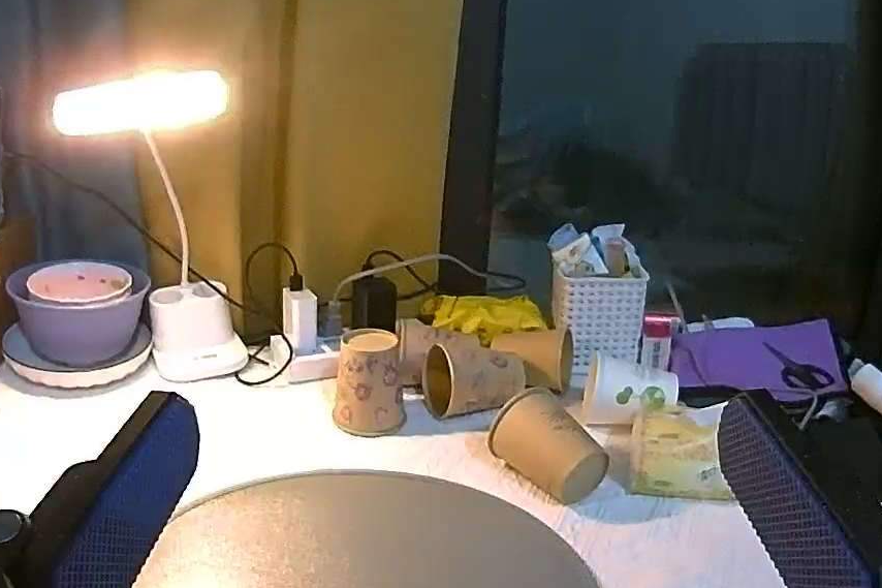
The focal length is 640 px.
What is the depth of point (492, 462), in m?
0.52
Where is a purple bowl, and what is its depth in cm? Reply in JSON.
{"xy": [77, 336], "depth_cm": 54.6}
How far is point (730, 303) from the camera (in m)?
1.03
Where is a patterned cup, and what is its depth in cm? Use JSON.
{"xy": [370, 378], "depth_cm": 54.8}
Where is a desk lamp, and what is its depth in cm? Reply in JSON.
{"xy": [197, 345], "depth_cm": 64.7}
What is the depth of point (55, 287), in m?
0.59
